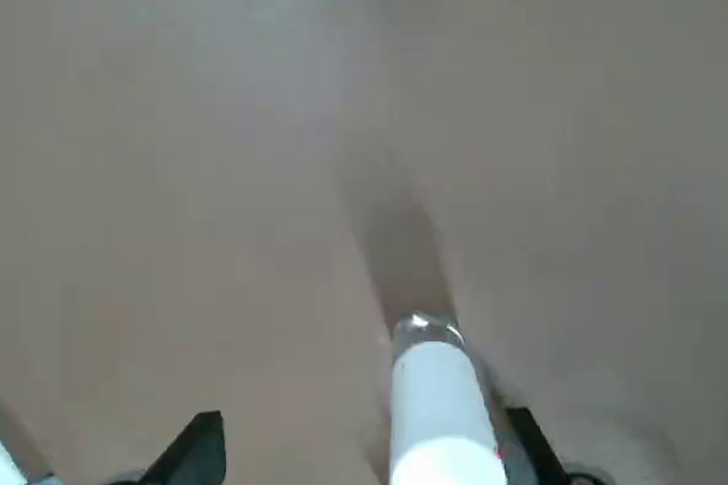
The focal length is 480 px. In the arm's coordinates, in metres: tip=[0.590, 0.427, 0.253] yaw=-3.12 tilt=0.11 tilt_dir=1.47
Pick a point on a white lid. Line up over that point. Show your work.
White lid: at (448, 481)
Spot straight below the gripper: (389, 245)
Gap right in the image ≈ 0.033 m
Gap up in the image ≈ -0.077 m
Image right, in the arm's axes = (cos(yaw), sin(yaw)) = (cos(-3.12), sin(-3.12)) = (-1.000, -0.022)
Image up, in the arm's axes = (-sin(yaw), cos(yaw)) = (0.022, -1.000)
Move = gap right × image right + gap up × image up = 0.033 × (-1.000, -0.022) + (-0.077) × (0.022, -1.000) = (-0.035, 0.076) m
Goal = tip + move = (0.590, 0.427) + (-0.035, 0.076) = (0.555, 0.503) m
Length of the move = √((-0.035)² + 0.076²) = 0.084 m
Lined up before the move (within 0.02 m)? 0.084 ≥ 0.02, so no
